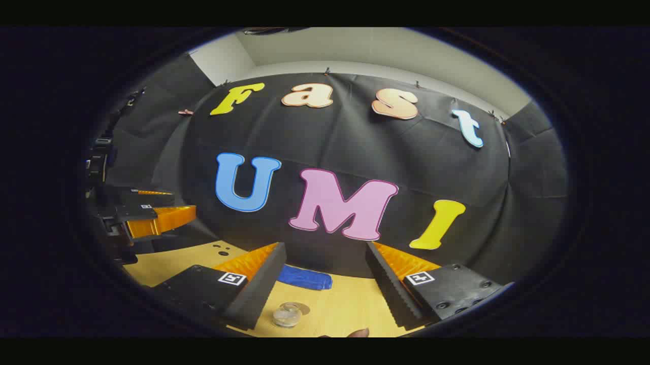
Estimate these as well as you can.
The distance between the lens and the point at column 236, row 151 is 0.583 m.
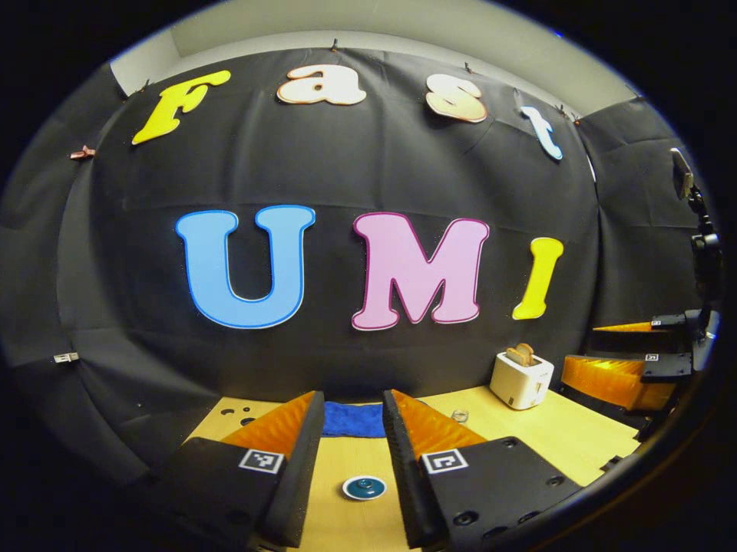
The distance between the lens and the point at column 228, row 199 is 0.478 m.
